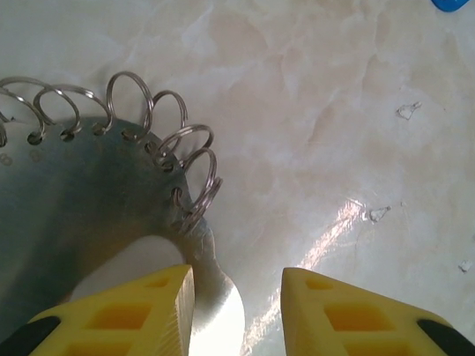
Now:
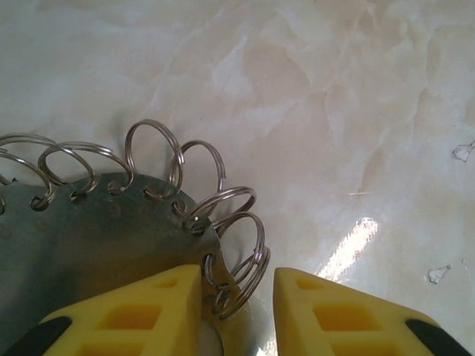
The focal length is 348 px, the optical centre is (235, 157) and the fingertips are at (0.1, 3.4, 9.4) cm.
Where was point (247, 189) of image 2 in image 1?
[204, 126]
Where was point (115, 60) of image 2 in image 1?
[98, 21]
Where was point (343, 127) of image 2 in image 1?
[297, 85]
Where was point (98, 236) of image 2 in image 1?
[83, 168]
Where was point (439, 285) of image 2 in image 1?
[379, 222]
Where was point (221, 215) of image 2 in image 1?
[187, 154]
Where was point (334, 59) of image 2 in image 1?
[291, 27]
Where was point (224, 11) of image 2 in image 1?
out of view
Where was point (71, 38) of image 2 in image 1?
[60, 2]
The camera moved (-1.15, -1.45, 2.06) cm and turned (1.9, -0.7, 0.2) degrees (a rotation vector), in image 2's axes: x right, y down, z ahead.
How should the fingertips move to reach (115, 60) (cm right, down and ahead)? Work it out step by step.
Same point in image 1: (98, 21)
Lens distortion: small
With the camera's turn undone = (98, 21) rotated by (-1.9, 0.7, -0.2) degrees = (104, 35)
Shift in y = 35 − 60 = -25 px
Pixels from centre = 35 − 157 = -122 px
Depth = (focal length × move down − pixels from centre × move ahead) / shift = (348 × (-1.45) − (-122) × 2.06) / (-25) = (-504.6 − (-251.32)) / (-25) = -253.28 / (-25) = 10.1 cm
Right of the camera = (x − centre x) × depth / focal length = (115 − 235) × 10.1 / 348 = -3.5 cm
Down from the camera = (y − centre y) × depth / focal length = (60 − 157) × 10.1 / 348 = -2.8 cm
Offset = (right, down, depth) − fingertips = (-3.5, -2.8, 10.1) − (0.1, 3.4, 9.4) = (-3.6, -6.2, 0.7) cm
Between the fingers? no
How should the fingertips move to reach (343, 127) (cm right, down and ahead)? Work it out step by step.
Same point in image 1: (297, 85)
Lens distortion: small
With the camera's turn undone = (297, 85) rotated by (-1.9, 0.7, -0.2) degrees = (301, 97)
Shift in x = 301 − 343 = -42 px
Pixels from centre = 301 − 235 = 66 px
Depth = (focal length × move right − pixels from centre × move ahead) / shift = (348 × (-1.15) − 66 × 2.06) / (-42) = (-400.2 − 135.96) / (-42) = -536.16 / (-42) = 12.8 cm
Right of the camera = (x − centre x) × depth / focal length = (343 − 235) × 12.8 / 348 = 4.0 cm
Down from the camera = (y − centre y) × depth / focal length = (127 − 157) × 12.8 / 348 = -1.1 cm
Offset = (right, down, depth) − fingertips = (4.0, -1.1, 12.8) − (0.1, 3.4, 9.4) = (3.9, -4.5, 3.4) cm
Between the fingers? no
